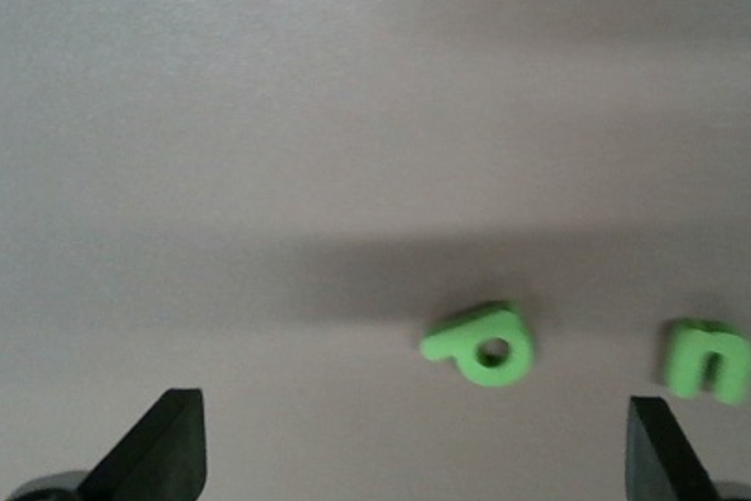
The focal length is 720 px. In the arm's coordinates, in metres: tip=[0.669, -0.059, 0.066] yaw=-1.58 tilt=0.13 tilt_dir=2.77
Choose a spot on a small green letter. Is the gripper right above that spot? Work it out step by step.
Small green letter: at (486, 340)
Spot straight below the gripper: (439, 306)
Error right in the picture ≈ 0.014 m
Error up in the picture ≈ -0.012 m
Picture right, in the arm's axes = (cos(yaw), sin(yaw)) = (cos(-1.58), sin(-1.58)) = (-0.009, -1.000)
Picture up, in the arm's axes = (-sin(yaw), cos(yaw)) = (1.000, -0.009)
Move = error right × picture right + error up × picture up = 0.014 × (-0.009, -1.000) + (-0.012) × (1.000, -0.009) = (-0.012, -0.014) m
New position = tip + move = (0.669, -0.059) + (-0.012, -0.014) = (0.657, -0.073) m
Distance to move = √((-0.012)² + (-0.014)²) = 0.018 m
Lined up (within 0.02 m)? 0.018 < 0.02, so yes
